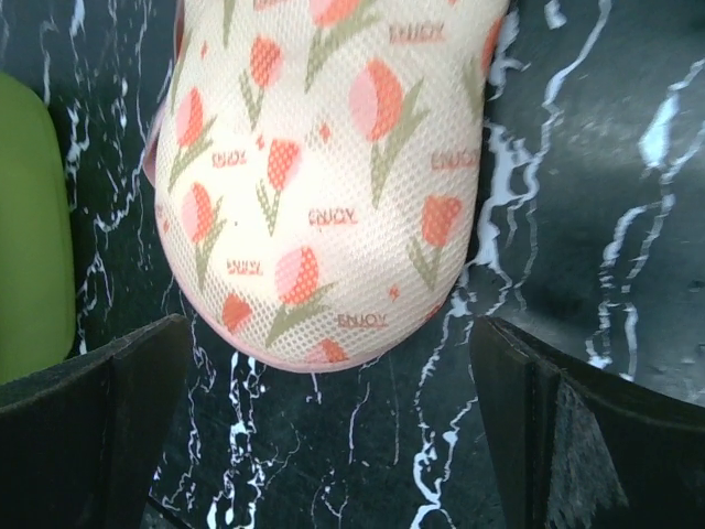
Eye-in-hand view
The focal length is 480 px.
Operator: How far away from the viewer does the surface at (510, 297) sit (centimeters)?
Robot: 21.9 cm or so.
Operator: How far away from the viewer does the surface at (2, 49) sit (centimeters)?
Robot: 38.6 cm or so.
Operator: How far away from the viewer does the surface at (521, 304) sit (centimeters)?
Robot: 21.7 cm or so.
